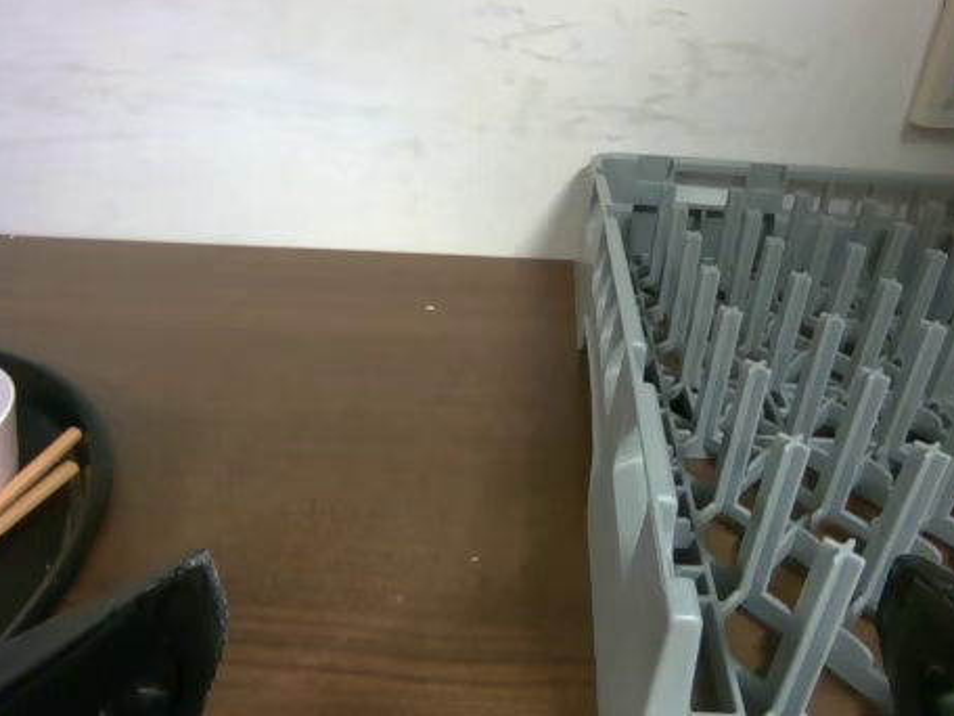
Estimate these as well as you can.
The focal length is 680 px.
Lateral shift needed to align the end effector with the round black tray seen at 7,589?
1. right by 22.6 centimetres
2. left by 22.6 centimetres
2.
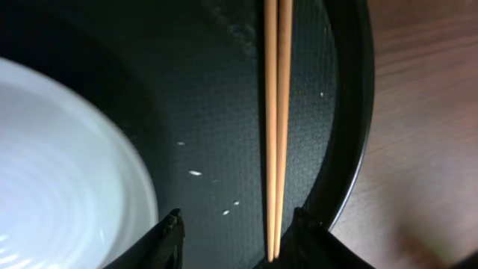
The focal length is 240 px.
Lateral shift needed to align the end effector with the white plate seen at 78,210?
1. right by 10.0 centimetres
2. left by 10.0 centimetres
2.
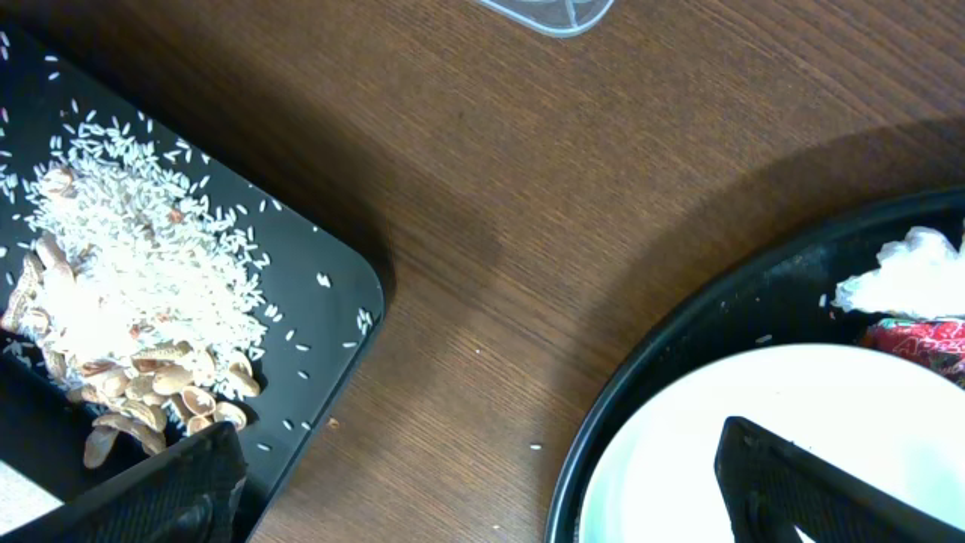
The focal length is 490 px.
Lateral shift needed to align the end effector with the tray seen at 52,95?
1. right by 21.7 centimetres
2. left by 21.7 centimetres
2.
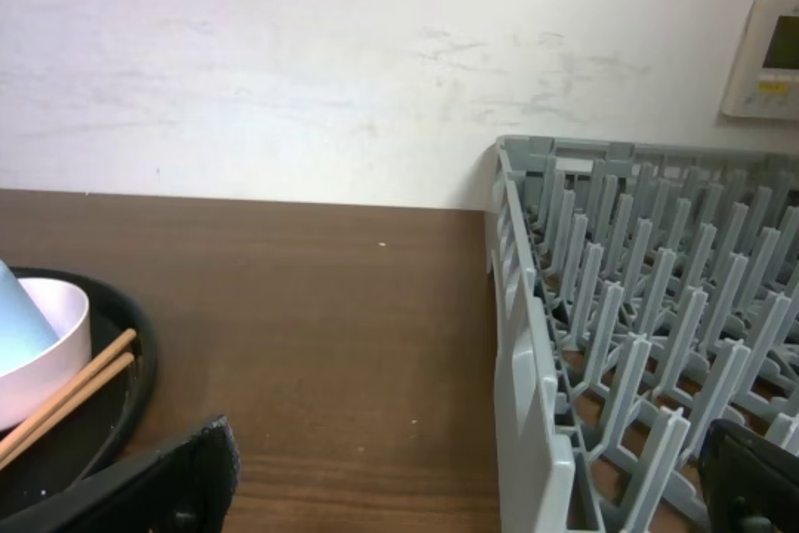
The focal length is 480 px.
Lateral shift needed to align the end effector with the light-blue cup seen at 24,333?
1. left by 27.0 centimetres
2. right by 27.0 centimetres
1.
